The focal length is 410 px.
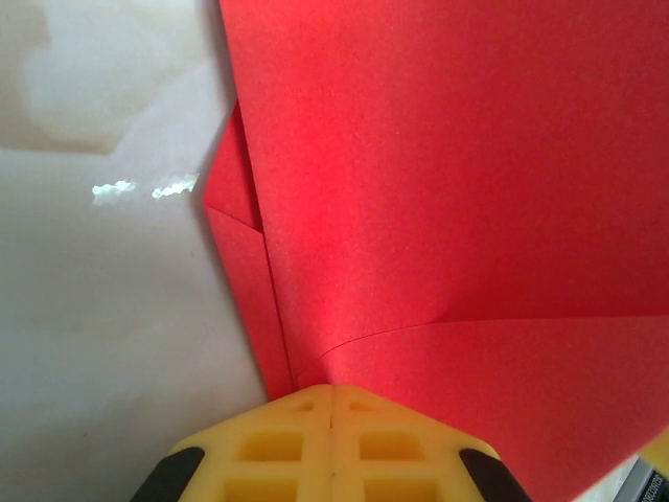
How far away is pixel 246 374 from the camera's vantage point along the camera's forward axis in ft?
0.264

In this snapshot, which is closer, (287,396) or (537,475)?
(287,396)

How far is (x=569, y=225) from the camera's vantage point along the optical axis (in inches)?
3.91

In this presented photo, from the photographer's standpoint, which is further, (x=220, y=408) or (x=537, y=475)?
(x=537, y=475)

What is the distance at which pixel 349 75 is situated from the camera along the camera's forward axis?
78 millimetres

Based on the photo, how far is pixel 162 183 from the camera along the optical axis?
0.215 ft

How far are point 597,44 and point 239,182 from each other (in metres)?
0.086

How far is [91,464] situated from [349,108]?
0.077 m

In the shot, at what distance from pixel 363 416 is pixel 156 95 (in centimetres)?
6.4

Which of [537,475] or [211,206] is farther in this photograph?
[537,475]

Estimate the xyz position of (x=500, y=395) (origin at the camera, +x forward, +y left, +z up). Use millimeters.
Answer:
(105, -44, -36)

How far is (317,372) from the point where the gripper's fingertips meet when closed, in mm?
11

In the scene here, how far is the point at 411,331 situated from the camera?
0.099m

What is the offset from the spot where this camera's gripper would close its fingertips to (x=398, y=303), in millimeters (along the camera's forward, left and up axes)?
(3, -16, 23)

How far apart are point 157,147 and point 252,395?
0.163 ft

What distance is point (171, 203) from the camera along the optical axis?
67 millimetres

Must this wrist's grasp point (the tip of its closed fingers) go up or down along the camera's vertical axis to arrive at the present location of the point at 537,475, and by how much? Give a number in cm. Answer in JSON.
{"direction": "down", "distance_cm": 2.4}

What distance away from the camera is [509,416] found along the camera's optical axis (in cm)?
10.6

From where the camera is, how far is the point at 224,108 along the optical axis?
7.0 centimetres

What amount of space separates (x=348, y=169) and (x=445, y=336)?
0.160 feet

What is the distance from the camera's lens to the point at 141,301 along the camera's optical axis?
66mm

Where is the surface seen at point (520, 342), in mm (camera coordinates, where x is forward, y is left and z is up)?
(106, -50, -23)

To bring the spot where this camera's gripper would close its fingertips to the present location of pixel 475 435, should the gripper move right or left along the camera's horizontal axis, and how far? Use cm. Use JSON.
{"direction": "right", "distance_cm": 3.7}

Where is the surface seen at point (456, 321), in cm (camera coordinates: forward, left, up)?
(10.3, -3.2, -1.7)

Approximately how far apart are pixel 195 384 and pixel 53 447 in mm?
22
